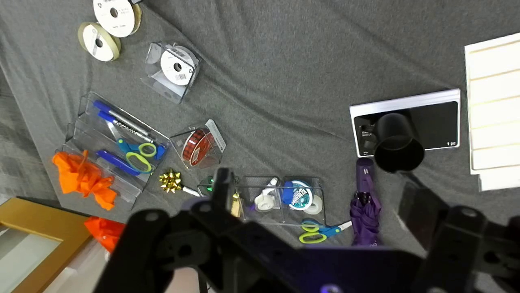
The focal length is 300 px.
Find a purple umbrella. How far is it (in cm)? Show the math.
Pixel: (365, 206)
Endpoints: (351, 201), (379, 202)
Size in the image = sqrt((379 - 351)^2 + (202 - 201)^2) = 28 px
Physical size: about 6.5 cm
Distance from the camera = focal length * physical size / size in the image = 300 * 6.5 / 28 = 69.6 cm
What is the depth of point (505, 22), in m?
0.496
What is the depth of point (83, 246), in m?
2.113
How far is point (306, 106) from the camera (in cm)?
66.5
